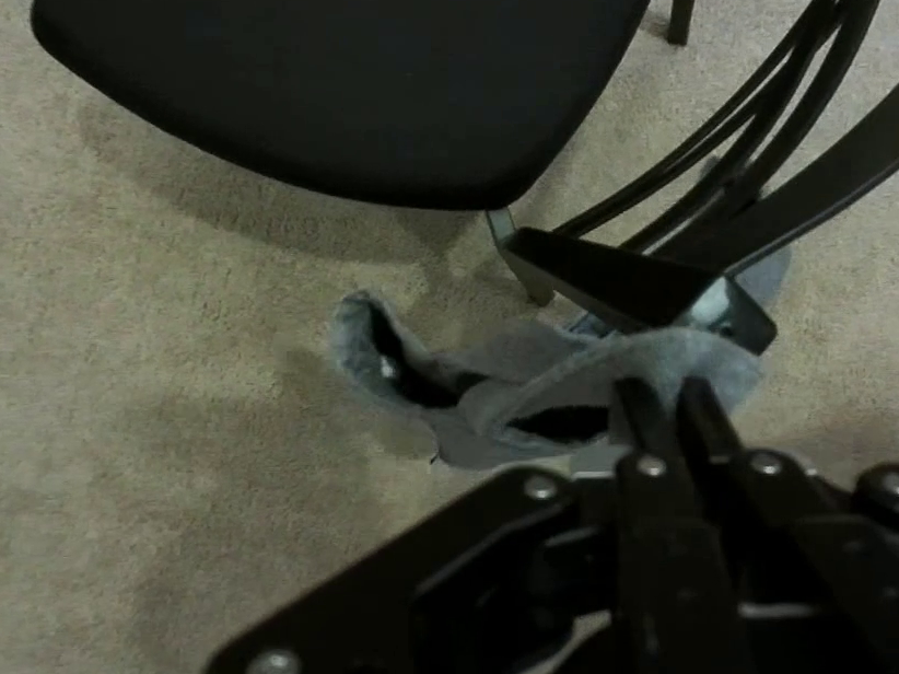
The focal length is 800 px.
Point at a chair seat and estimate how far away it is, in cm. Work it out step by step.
Location: (394, 84)
Edge pixels: (96, 88), (603, 88)
Size in the image = 603 - 96 = 507 px
Actual size ≈ 40.1 cm
Distance = focal length · actual size / size in the image = 800 · 40.1 / 507 = 63.3 cm
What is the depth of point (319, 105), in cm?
61.7
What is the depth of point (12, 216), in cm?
109.8
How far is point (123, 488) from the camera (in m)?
1.124
